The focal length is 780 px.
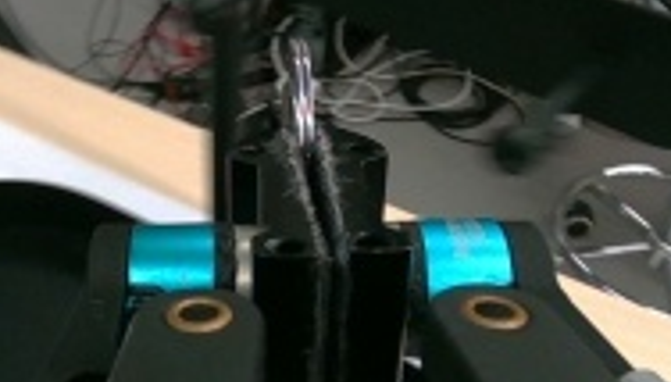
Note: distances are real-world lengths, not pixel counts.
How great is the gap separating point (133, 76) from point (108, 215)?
1324mm

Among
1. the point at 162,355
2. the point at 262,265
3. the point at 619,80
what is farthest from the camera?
the point at 619,80

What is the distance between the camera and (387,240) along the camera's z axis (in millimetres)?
92

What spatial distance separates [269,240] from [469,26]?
0.099 meters

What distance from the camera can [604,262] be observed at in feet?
4.303

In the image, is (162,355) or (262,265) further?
(262,265)

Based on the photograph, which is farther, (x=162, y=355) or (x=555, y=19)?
(x=555, y=19)

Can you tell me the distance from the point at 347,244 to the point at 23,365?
0.249 meters

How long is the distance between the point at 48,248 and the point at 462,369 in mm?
307

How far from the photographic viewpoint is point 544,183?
1472mm

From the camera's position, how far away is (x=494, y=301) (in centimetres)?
7.9

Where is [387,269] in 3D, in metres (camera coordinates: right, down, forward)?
(0.006, 0.009, 0.090)

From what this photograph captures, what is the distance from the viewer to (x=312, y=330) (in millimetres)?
90

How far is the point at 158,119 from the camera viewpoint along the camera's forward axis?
1.469 ft

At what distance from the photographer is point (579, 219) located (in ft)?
4.459

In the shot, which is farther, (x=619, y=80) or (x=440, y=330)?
(x=619, y=80)

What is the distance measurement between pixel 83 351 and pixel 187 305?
0.043 feet

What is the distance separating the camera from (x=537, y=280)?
95mm

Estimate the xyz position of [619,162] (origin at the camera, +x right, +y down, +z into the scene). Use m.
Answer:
(0.522, -0.050, 1.529)

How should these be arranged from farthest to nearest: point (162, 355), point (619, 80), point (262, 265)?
point (619, 80)
point (262, 265)
point (162, 355)

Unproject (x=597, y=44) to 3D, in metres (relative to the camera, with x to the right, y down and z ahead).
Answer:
(0.051, -0.029, 0.163)

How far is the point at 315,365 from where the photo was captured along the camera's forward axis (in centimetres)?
9.2
